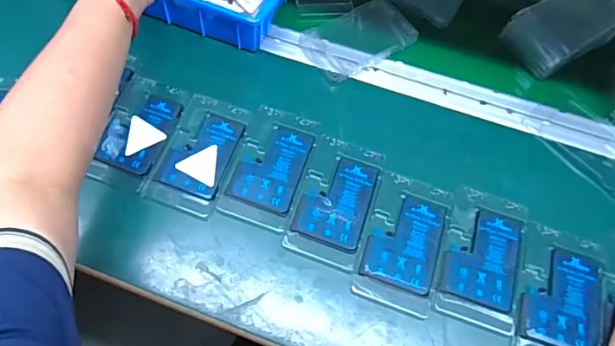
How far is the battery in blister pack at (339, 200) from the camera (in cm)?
49.4
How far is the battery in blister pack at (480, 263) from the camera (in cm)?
47.0
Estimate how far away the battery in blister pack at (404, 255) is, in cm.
47.6
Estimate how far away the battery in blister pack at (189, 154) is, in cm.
51.7
